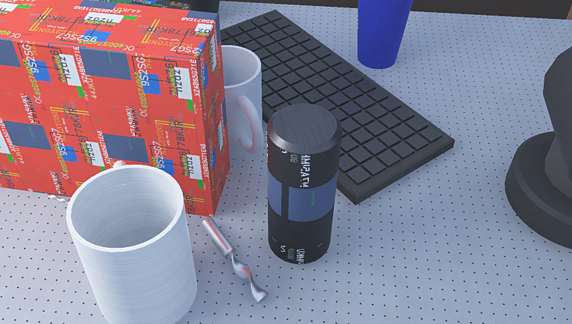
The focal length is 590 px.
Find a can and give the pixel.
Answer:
[301,181]

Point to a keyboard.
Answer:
[346,91]

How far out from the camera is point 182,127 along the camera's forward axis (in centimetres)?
45.3

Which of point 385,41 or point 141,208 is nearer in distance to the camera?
point 141,208

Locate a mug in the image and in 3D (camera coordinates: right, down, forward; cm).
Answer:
(131, 220), at (-12.1, 4.6, 46.3)

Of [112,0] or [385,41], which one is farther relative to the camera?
[112,0]

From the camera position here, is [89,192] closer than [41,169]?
Yes

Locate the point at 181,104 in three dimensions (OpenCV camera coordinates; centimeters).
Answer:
(-7.7, -4.3, 43.7)

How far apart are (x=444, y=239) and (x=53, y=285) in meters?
0.326

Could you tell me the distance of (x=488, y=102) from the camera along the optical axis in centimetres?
64.6

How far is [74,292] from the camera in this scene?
469 millimetres

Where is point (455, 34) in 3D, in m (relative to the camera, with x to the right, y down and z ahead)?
(0.212, -0.159, 0.740)

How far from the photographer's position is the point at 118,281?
0.396m

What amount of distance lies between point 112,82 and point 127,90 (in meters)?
0.012

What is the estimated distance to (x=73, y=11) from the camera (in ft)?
1.471

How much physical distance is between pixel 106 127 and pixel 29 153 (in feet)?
0.289

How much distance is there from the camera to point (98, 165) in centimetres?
50.1

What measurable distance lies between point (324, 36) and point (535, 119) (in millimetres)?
266

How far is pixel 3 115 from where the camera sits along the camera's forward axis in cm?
47.7

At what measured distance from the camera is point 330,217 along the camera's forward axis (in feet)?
1.524
